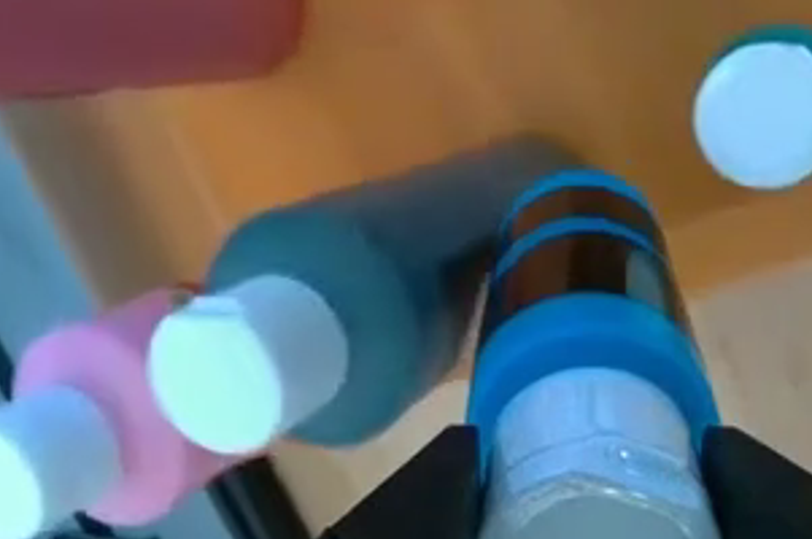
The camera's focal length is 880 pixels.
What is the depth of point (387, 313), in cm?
16.2
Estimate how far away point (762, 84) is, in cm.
16.2
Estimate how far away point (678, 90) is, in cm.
26.4
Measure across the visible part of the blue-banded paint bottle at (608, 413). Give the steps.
True size ~ 3.1 cm
Edge pixels: (470, 419), (715, 410)
Size in pixels = sqrt((715 - 470)**2 + (419 - 410)**2) = 245 px
